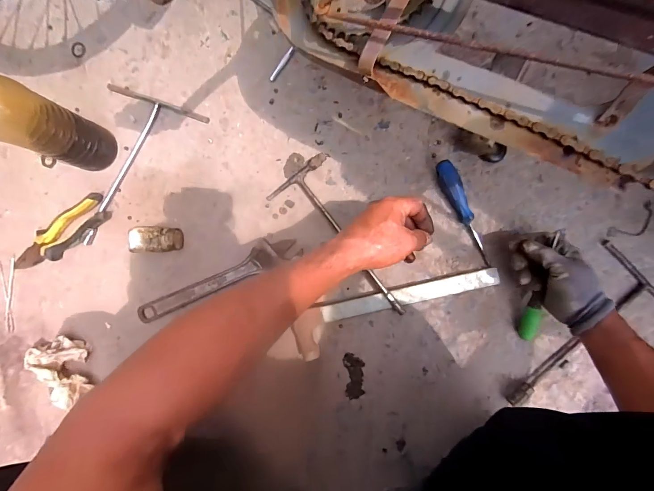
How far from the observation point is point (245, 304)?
26.8 cm

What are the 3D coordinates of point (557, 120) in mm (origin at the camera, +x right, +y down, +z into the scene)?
(207, -112, 283)

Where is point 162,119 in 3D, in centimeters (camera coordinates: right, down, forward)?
(-27.8, -21.2, 53.3)

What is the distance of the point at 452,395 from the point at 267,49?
642 mm

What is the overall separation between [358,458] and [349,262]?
1.254 feet

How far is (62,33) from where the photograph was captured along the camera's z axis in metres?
0.54

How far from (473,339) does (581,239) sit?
234 millimetres

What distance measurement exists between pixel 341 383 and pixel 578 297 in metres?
0.36

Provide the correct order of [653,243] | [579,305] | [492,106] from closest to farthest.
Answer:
[492,106], [579,305], [653,243]

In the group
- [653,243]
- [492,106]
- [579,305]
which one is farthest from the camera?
[653,243]

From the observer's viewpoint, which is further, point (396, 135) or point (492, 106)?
point (396, 135)

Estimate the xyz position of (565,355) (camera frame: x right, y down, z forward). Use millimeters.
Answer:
(377, 174, 499)

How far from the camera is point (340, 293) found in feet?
1.71

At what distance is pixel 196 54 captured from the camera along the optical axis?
0.53 metres

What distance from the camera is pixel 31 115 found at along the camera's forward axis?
39.6cm

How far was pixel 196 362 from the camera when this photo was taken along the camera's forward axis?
0.23 metres

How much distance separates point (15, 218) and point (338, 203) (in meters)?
0.56

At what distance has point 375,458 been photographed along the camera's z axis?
0.52 metres

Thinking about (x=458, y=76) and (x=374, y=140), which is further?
(x=374, y=140)

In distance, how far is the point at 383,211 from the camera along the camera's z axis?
0.35m

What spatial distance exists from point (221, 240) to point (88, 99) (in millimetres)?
337

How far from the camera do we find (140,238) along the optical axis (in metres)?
0.49

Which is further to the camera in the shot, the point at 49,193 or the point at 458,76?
the point at 49,193
